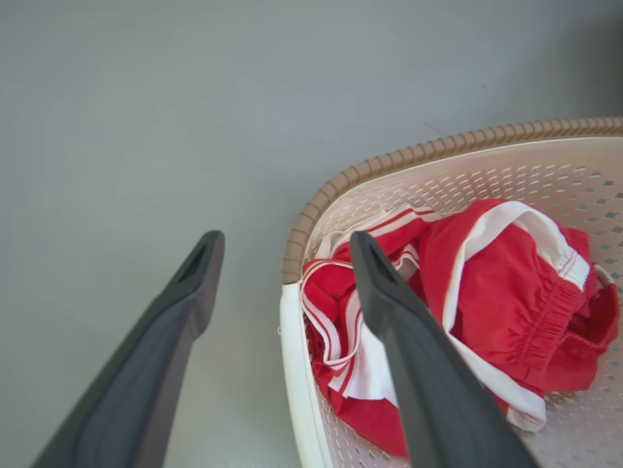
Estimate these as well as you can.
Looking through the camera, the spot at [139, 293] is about 25 centimetres away.
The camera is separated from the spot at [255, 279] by 27 centimetres.
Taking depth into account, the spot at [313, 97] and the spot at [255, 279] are 18 centimetres apart.
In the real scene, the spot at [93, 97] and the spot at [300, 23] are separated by 21 centimetres, point to point.
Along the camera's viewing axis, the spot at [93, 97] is 26 centimetres out.
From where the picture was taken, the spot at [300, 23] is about 30 centimetres away.
